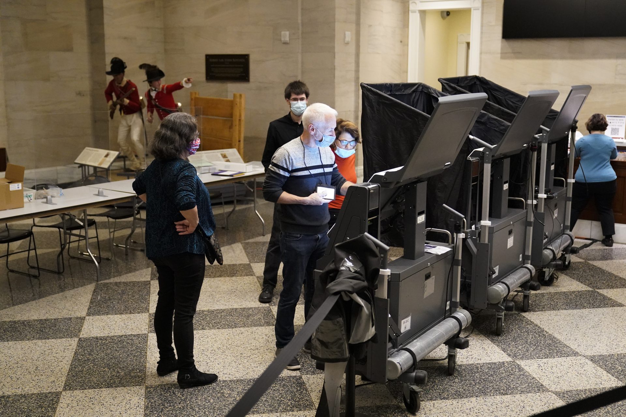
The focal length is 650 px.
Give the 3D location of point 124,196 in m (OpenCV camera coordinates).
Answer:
(-1.75, -0.11, 5.99)

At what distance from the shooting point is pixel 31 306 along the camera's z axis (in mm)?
5008

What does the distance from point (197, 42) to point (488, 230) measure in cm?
772

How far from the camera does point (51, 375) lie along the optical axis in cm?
384

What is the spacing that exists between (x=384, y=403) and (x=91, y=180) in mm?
4490

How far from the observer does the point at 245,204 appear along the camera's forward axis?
8.88 metres

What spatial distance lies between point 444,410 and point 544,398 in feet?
1.95

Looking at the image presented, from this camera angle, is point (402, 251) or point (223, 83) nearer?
point (402, 251)

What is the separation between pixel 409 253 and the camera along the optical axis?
11.3ft

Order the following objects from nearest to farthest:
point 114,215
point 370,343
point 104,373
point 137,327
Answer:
point 370,343 < point 104,373 < point 137,327 < point 114,215

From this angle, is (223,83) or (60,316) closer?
(60,316)

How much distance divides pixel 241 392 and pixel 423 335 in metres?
1.07

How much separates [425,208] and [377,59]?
23.8ft

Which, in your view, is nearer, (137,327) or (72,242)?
(137,327)

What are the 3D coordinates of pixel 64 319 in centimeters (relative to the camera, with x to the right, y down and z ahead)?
(-183, 82, 476)

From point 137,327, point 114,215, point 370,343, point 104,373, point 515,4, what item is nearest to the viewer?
point 370,343

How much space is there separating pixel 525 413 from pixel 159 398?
6.49ft

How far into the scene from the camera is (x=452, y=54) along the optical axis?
13898 mm

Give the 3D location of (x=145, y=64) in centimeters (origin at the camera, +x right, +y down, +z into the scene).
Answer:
(-256, -219, 986)

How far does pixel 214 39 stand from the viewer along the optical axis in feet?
34.7

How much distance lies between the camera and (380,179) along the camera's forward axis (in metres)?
3.18

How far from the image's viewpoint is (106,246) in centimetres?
675

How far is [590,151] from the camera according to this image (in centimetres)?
655
